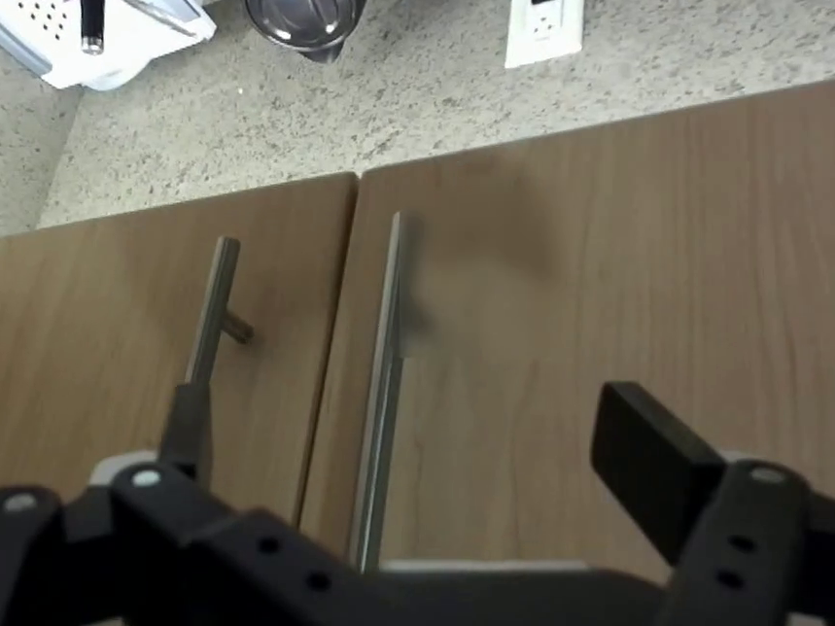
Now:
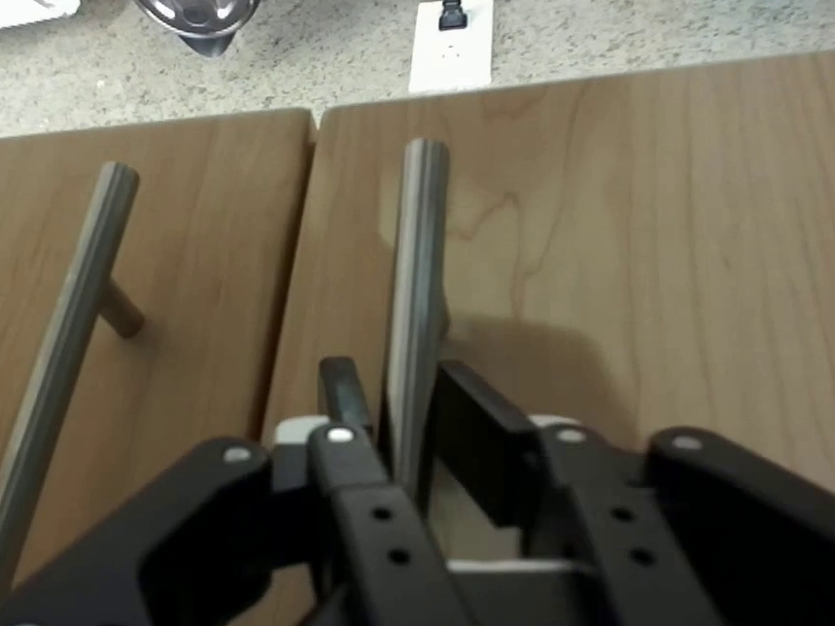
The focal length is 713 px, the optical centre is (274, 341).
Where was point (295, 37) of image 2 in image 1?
[401, 28]
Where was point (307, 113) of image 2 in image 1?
[352, 172]
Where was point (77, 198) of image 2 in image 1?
[209, 248]
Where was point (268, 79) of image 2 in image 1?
[379, 72]
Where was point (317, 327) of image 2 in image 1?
[354, 329]
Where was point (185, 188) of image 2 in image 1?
[274, 237]
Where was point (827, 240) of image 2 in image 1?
[667, 254]
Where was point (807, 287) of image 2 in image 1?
[648, 288]
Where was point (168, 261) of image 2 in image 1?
[265, 290]
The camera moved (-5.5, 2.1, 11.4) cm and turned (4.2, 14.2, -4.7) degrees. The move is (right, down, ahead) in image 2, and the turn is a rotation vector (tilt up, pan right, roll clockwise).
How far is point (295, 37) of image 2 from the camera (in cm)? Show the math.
In image 1: (401, 28)
Lens distortion: small
With the camera's turn undone = (401, 28) rotated by (-4.2, -14.2, 4.7) degrees = (244, 97)
Shift in y = 97 − 37 = 60 px
Pixels from centre = 97 − 341 = -244 px
Depth = (focal length × move down − pixels from centre × move ahead) ÷ shift = (713 × 2.1 − (-244) × 11.4) ÷ 60 = (1497.3 − (-2781.6)) ÷ 60 = 4278.9 ÷ 60 = 71.3 cm
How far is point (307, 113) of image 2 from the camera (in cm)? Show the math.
In image 1: (352, 172)
Lens distortion: small
With the camera's turn undone = (352, 172) rotated by (-4.2, -14.2, 4.7) degrees = (186, 226)
Shift in x = 186 − 307 = -121 px
Pixels from centre = 186 − 274 = -88 px
Depth = (focal length × move right − pixels from centre × move ahead) ÷ shift = (713 × (-5.5) − (-88) × 11.4) ÷ (-121) = (-3921.5 − (-1003.2)) ÷ (-121) = -2918.3 ÷ (-121) = 24.1 cm
